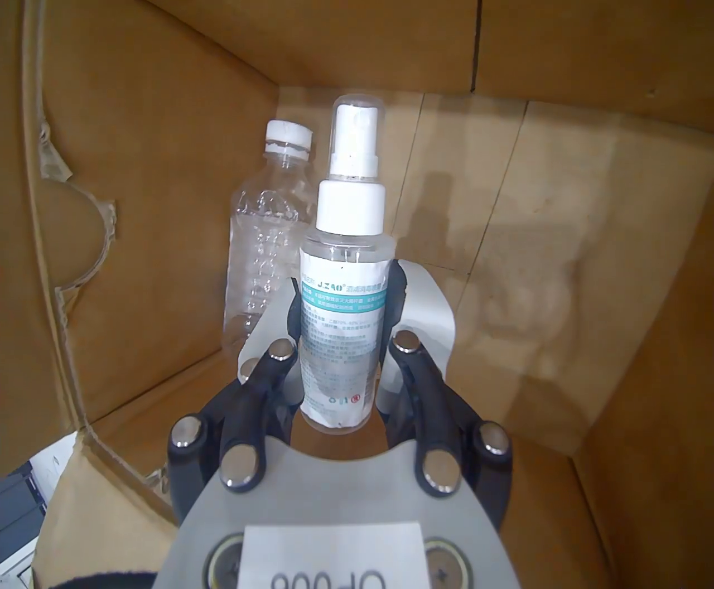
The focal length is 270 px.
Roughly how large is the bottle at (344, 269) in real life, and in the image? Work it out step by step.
Real size ~ 14.5 cm
Opposite edges: (322, 431), (369, 96)
Size in pixels = sqrt((369 - 322)**2 + (431 - 96)**2) = 338 px
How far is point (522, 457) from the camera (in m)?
0.178
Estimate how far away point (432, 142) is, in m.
0.175
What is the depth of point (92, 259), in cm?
12.9
